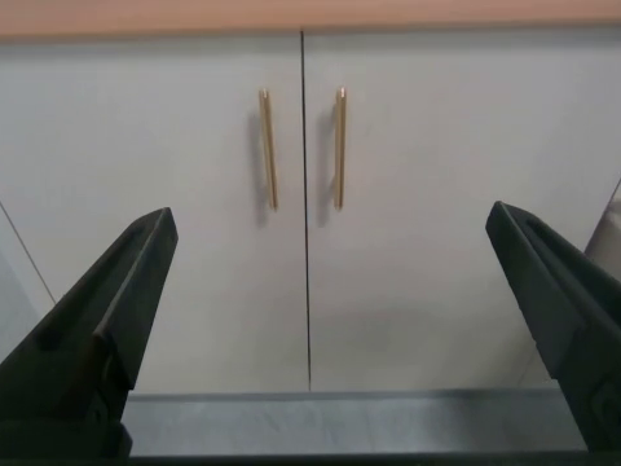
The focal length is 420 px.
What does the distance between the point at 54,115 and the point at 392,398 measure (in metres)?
0.75

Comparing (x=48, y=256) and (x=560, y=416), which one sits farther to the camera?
(x=560, y=416)

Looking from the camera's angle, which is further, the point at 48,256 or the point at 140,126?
the point at 48,256

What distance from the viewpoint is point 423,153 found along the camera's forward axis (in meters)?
0.46

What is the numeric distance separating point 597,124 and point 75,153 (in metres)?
0.55

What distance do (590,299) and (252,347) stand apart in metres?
0.60

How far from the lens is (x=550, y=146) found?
0.46m

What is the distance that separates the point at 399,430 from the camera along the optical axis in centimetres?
81.5

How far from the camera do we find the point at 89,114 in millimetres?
423

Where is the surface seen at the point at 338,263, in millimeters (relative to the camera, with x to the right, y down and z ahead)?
(36, 39, 553)

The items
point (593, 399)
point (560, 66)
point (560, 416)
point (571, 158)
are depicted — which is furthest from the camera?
point (560, 416)

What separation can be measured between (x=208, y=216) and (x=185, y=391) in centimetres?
39.4

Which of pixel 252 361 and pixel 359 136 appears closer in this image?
pixel 359 136

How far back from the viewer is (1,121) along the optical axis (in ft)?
1.40

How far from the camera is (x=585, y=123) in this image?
1.468ft

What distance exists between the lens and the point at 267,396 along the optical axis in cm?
84.5

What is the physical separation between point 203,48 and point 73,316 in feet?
1.17

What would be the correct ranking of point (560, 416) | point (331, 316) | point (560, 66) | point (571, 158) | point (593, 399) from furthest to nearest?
1. point (560, 416)
2. point (331, 316)
3. point (571, 158)
4. point (560, 66)
5. point (593, 399)

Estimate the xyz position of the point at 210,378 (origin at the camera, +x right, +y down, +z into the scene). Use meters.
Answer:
(-0.168, 0.243, 0.705)

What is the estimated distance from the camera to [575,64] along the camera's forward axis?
1.340 ft

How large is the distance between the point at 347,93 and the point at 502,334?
0.46 m

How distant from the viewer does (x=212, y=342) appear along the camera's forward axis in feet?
2.11

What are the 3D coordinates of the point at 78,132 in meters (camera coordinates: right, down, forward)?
(-0.240, -0.104, 0.434)
